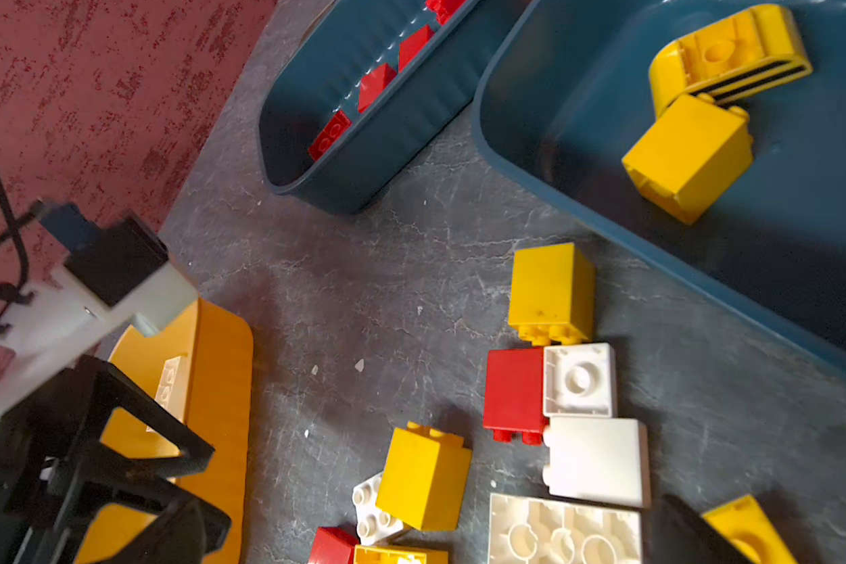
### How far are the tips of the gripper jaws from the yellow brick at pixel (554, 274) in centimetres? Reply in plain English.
The separation between the fingertips and the yellow brick at pixel (554, 274) measures 15.1 cm.

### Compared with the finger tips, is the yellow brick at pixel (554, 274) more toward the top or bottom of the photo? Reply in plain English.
The yellow brick at pixel (554, 274) is closer to the top edge than the finger tips.

